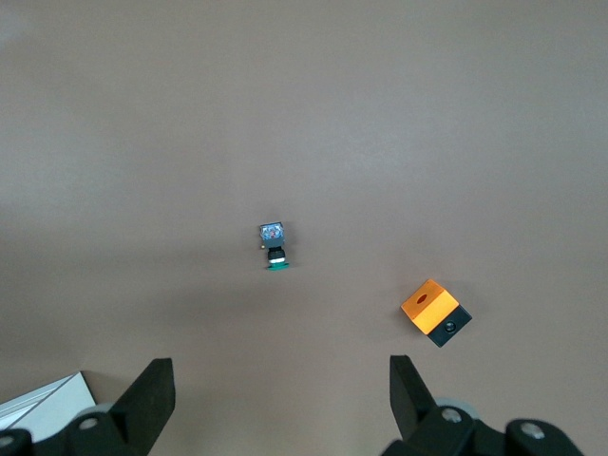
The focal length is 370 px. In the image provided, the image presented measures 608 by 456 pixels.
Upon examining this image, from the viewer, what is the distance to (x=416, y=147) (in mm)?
616

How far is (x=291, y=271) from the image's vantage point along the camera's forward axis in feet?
2.108

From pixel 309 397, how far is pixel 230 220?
1.155 feet

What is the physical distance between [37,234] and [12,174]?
109 millimetres

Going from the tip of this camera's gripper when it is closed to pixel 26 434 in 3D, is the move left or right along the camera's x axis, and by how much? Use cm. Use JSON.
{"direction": "left", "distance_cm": 6.4}

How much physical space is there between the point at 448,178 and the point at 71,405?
29.19 inches

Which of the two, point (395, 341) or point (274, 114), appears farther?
point (395, 341)

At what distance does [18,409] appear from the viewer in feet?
1.896

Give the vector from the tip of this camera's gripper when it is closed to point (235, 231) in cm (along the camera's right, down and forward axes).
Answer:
(-11.2, -5.7, 47.1)

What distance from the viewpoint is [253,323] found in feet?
2.142

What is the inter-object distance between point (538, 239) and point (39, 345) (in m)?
0.905

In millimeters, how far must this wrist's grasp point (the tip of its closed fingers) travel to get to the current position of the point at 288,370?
536

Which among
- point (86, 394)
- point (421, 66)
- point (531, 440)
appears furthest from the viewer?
point (86, 394)

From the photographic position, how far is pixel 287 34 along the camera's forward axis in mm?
595

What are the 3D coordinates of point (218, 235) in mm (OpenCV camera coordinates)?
(-150, 10, 635)

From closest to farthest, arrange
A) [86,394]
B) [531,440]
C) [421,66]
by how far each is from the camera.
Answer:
[531,440], [421,66], [86,394]

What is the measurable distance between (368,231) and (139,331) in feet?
1.455

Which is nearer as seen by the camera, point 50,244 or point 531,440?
point 531,440

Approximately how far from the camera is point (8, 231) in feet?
2.080

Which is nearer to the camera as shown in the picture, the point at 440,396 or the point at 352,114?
the point at 352,114

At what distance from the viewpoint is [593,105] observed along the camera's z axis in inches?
23.83

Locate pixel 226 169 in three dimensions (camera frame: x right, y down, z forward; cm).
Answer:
(-13.5, -10.1, 62.2)

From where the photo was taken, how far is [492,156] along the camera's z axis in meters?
0.617

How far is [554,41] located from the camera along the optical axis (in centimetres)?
59.4

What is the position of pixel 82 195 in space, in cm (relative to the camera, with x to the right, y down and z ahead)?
(-38.5, -5.9, 62.7)

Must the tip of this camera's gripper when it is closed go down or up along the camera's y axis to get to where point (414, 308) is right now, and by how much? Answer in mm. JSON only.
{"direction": "down", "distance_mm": 70}

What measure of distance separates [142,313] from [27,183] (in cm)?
29.8
